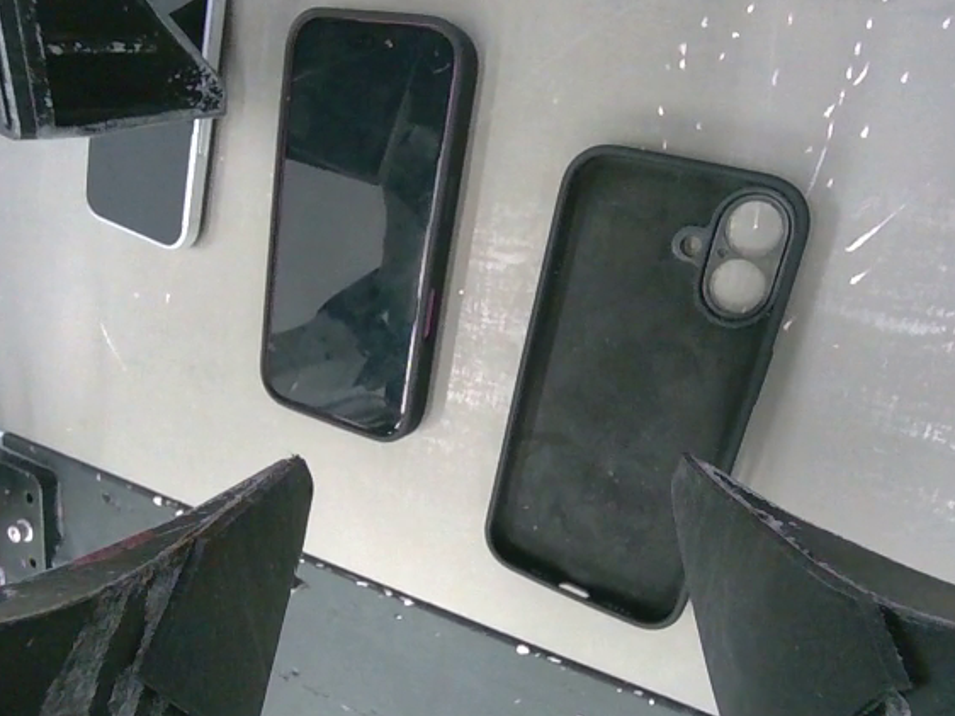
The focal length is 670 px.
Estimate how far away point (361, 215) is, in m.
0.242
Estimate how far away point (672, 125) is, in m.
0.204
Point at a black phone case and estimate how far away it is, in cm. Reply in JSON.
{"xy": [464, 87], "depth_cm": 22.0}
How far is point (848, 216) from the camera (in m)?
0.190
